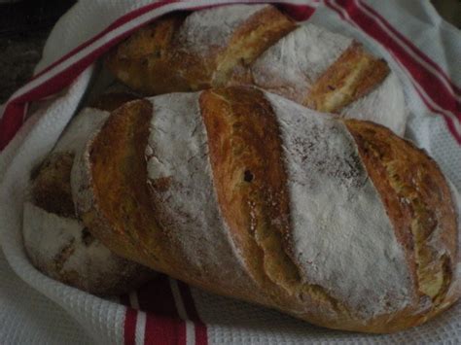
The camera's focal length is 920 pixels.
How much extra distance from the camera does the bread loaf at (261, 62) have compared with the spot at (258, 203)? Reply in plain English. The additional distance from the camera to the bread loaf at (261, 62), beyond the spot at (258, 203), is 4.8 inches.
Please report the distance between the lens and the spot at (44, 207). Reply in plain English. In camera coordinates, the spot at (44, 207) has a depth of 27.1 inches.
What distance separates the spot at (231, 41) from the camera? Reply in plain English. Along the camera's viewing axis, the spot at (231, 41) is 29.3 inches out.
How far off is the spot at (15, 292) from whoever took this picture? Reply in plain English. The z-distance from the camera to the spot at (15, 292) is 26.8 inches.
